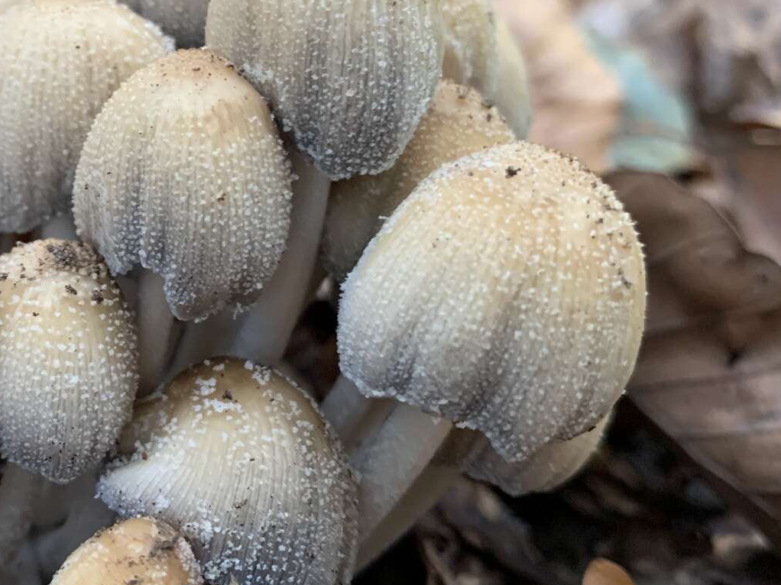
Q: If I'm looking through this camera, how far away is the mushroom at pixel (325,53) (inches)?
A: ~5.9 inches
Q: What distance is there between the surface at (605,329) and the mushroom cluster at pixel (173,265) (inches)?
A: ~1.4 inches
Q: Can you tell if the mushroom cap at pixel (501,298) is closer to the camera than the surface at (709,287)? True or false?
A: True
